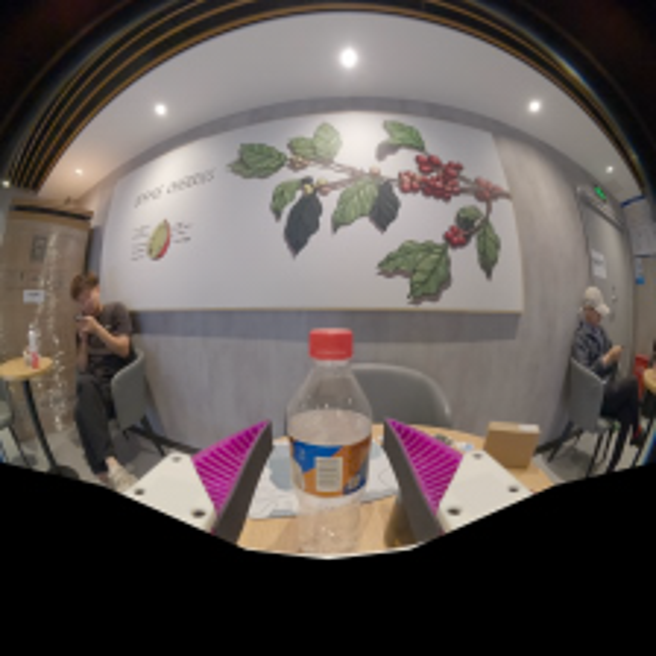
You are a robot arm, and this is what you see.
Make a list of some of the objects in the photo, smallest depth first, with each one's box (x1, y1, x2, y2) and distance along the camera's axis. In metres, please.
- clear plastic bottle: [287, 328, 372, 554]; 0.163 m
- round wooden table: [237, 425, 554, 554]; 0.231 m
- white paper sheet: [249, 442, 471, 518]; 0.299 m
- brown cardboard box: [483, 422, 539, 469]; 0.305 m
- gray chair: [351, 363, 451, 428]; 1.044 m
- gray chair: [111, 348, 164, 457]; 1.110 m
- coffee plant wall poster: [102, 111, 521, 313]; 1.205 m

